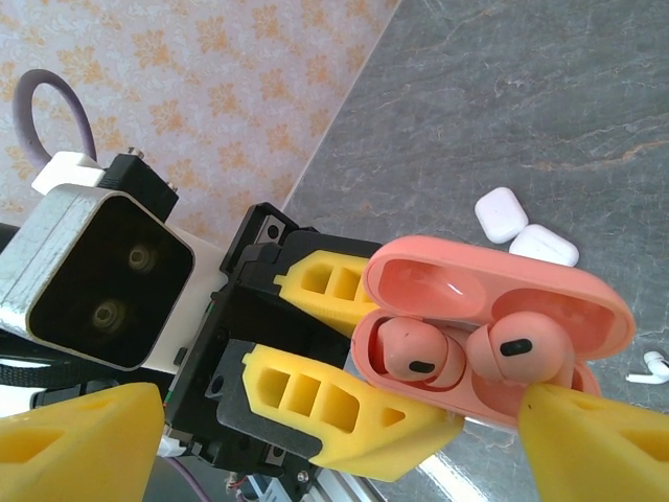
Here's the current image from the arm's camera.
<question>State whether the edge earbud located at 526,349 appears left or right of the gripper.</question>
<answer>right</answer>
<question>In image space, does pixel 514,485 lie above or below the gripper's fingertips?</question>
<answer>In the frame, pixel 514,485 is below the gripper's fingertips.</answer>
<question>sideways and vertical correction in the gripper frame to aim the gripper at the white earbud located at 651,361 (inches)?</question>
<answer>Aligning the claw with the white earbud located at 651,361 in the gripper's own frame takes 9.6 in right and 5.7 in down.</answer>
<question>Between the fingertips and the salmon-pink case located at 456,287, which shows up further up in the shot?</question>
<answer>In the shot, the salmon-pink case located at 456,287 appears further up.</answer>
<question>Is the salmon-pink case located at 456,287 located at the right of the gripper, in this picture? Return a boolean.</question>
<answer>True</answer>
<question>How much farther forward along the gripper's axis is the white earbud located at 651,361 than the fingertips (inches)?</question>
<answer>6.9 in more.</answer>
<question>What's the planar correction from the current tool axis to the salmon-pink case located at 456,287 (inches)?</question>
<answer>Move the gripper 1.1 in right and 0.8 in up.</answer>
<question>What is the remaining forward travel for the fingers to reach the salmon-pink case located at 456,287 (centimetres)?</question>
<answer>Looks like 1.7 cm.</answer>
